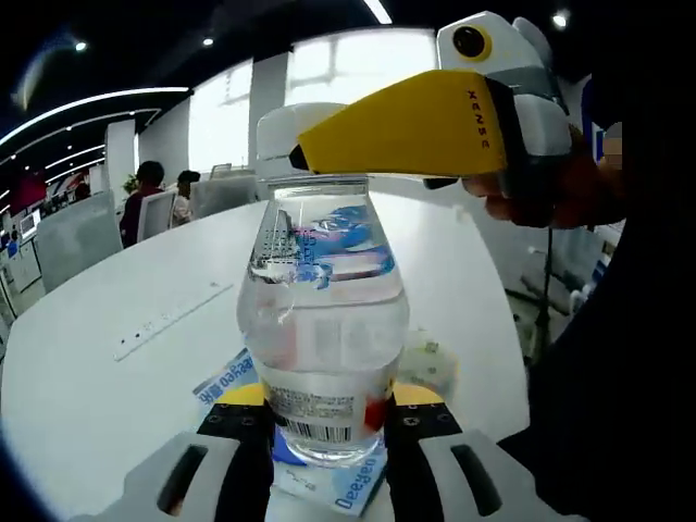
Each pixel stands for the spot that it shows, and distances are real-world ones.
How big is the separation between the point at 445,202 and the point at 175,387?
7.418 feet

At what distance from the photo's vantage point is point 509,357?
0.288m

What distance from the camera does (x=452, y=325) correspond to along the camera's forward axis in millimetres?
363

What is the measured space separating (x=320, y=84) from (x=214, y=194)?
191.9 cm

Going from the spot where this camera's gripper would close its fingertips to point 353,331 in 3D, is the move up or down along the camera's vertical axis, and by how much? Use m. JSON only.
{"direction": "up", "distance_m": 0.035}

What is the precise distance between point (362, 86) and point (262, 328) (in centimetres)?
269.0

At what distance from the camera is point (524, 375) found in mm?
248

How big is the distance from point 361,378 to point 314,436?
0.042 meters

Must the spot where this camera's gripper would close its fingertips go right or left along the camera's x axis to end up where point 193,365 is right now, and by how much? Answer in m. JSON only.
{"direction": "left", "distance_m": 0.200}

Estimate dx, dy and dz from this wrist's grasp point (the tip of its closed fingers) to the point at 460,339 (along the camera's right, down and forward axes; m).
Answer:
(0.200, 0.055, 0.207)

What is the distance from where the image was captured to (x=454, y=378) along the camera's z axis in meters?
0.261

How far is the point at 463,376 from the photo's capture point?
0.862 ft

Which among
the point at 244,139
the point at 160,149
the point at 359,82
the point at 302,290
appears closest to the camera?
the point at 302,290

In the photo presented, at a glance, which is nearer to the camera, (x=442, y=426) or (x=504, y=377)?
(x=442, y=426)

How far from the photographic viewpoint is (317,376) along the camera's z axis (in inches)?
2.49

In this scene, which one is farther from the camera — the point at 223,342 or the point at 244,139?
the point at 244,139

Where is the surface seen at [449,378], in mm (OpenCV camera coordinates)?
(146, 138, 261)

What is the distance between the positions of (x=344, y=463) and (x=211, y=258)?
0.586 m

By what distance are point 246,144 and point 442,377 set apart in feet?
12.001

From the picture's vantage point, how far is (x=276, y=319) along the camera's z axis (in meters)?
0.062

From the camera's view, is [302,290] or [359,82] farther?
[359,82]

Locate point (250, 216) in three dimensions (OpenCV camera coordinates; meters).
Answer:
(-0.369, -0.242, 0.889)

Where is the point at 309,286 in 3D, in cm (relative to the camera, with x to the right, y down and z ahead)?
(-0.8, 0.3, 6.2)

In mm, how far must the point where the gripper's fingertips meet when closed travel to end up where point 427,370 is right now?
209

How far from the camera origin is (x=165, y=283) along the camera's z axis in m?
0.428

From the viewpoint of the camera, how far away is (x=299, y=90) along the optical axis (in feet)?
7.038

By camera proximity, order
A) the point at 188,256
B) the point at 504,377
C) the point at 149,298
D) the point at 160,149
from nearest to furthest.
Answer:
the point at 504,377
the point at 149,298
the point at 188,256
the point at 160,149
